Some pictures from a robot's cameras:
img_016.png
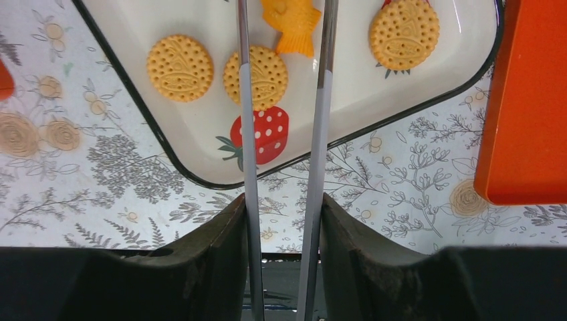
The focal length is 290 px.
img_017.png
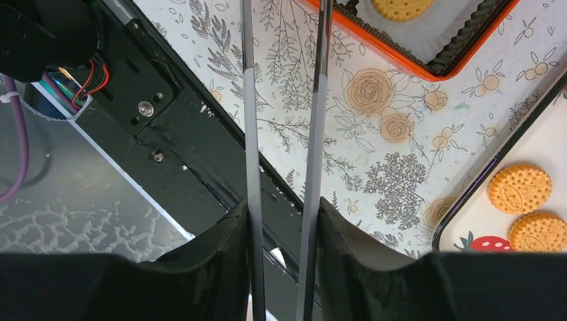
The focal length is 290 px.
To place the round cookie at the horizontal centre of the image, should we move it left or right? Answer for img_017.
left
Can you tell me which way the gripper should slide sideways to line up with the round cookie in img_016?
left
